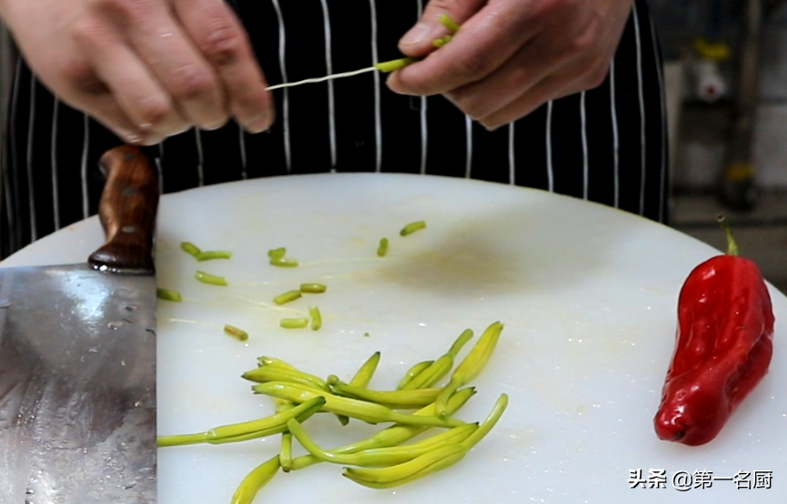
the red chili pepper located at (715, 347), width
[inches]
About 2.1 in.

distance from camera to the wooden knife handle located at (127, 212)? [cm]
88.0 cm from the camera.

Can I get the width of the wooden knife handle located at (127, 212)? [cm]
About 3.6 cm across.

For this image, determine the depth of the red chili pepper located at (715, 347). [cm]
77.2 cm from the camera.

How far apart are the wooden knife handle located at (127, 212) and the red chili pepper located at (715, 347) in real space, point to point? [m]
Somewhere around 0.371 m.

